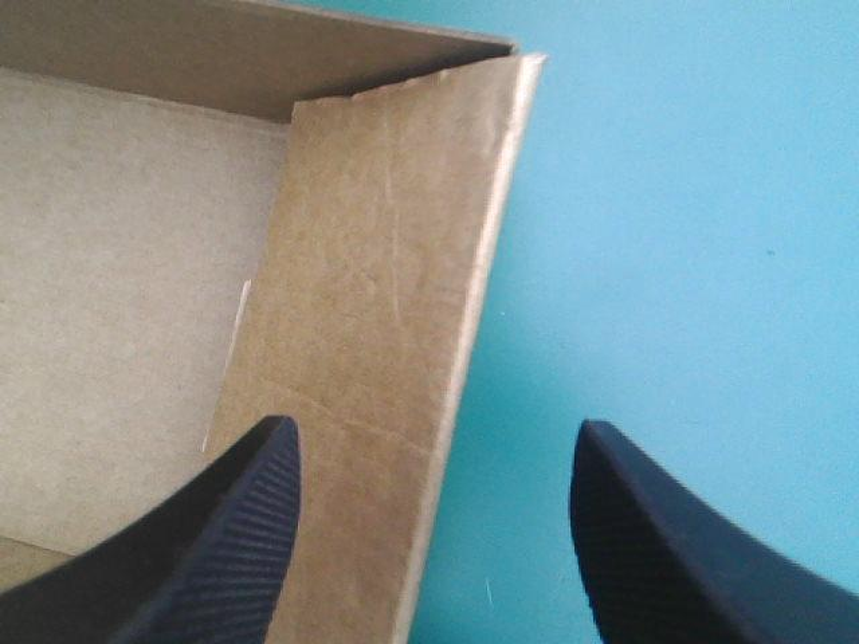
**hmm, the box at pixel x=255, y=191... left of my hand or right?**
left

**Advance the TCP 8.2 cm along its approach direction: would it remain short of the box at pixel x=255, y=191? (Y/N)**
Y

